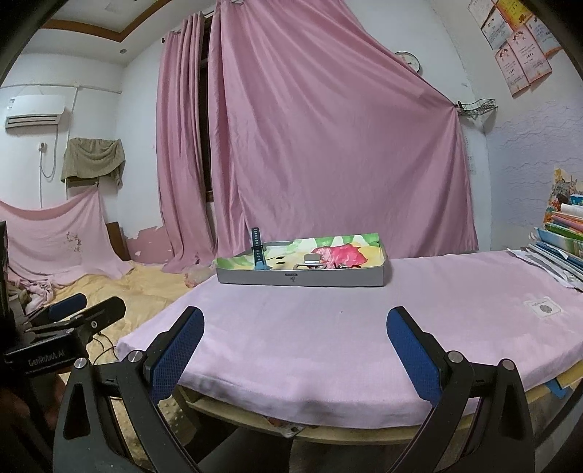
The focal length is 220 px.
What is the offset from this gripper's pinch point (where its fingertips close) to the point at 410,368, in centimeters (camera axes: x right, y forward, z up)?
(5.0, -5.2, -1.7)

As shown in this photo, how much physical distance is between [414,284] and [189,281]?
1.31 metres

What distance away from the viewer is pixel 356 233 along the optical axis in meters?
1.16

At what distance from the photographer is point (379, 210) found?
111.9 cm

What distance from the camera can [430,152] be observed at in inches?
38.43

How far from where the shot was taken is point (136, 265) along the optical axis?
188.9 cm

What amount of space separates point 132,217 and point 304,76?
6.982 feet

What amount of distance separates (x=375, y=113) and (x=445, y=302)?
3.709 feet

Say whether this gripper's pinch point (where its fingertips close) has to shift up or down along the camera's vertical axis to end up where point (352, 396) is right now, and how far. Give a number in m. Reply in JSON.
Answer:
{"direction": "down", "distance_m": 0.089}

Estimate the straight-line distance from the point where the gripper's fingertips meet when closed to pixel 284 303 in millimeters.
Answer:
216

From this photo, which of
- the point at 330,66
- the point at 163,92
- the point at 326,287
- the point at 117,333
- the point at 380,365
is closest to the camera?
the point at 380,365

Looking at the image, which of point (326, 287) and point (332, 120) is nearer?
point (326, 287)

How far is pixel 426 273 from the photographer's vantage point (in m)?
0.37

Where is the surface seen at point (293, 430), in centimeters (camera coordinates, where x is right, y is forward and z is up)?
(0.1, 22.4, -24.8)

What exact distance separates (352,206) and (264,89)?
0.91m

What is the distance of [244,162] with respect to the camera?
120.8cm

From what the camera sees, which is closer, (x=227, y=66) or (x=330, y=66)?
(x=330, y=66)

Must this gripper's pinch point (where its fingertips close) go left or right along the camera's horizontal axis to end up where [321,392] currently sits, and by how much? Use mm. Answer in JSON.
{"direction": "right", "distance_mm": 23}

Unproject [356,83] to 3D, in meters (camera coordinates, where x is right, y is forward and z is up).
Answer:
(0.361, 0.992, 0.922)

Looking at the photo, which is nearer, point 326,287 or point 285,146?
point 326,287

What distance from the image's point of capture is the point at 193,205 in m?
1.53

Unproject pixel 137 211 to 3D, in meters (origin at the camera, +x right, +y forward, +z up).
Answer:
(-1.608, 1.893, 0.348)

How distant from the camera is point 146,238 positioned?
1.93 metres

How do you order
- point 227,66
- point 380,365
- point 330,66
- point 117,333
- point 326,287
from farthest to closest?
point 227,66 → point 330,66 → point 117,333 → point 326,287 → point 380,365

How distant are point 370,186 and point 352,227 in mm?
244

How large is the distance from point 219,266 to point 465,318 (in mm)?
457

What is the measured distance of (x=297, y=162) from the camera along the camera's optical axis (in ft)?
3.88
